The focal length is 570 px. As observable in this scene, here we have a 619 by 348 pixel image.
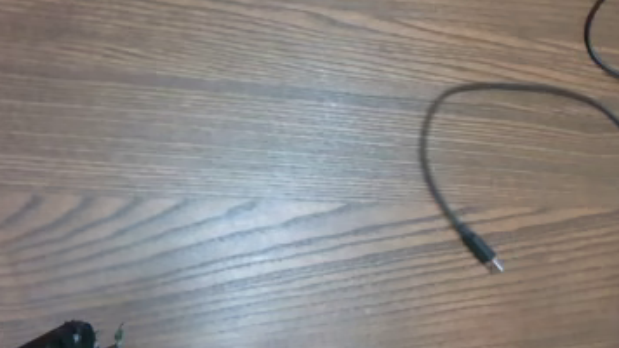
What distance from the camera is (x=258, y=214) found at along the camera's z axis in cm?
42.5

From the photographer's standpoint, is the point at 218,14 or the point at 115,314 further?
the point at 218,14

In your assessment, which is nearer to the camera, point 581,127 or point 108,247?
point 108,247

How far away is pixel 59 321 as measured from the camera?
386 millimetres

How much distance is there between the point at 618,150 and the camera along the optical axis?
508mm

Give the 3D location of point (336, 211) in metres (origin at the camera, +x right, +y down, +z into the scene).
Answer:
(0.022, 0.028, 0.438)

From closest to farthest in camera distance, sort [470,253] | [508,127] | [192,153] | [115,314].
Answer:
1. [115,314]
2. [192,153]
3. [470,253]
4. [508,127]

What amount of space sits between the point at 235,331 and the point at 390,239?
13.3cm

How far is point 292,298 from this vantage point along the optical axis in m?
0.419

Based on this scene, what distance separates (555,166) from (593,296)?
11.9 centimetres

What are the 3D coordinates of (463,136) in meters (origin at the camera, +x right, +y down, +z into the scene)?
(0.133, -0.032, 0.474)

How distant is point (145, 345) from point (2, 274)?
99mm

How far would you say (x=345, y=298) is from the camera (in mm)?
427

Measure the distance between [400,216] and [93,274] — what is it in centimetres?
22.4

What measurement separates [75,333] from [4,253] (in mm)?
331

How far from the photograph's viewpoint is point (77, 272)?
393mm

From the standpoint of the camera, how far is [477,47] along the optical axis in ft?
1.625

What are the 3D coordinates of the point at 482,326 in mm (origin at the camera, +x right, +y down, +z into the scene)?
(140, 123, 445)

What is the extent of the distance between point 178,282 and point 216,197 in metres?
0.064

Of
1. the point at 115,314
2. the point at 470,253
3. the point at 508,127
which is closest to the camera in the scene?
the point at 115,314

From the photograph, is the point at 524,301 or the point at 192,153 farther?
the point at 524,301

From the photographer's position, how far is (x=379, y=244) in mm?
440

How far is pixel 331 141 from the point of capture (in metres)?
0.448
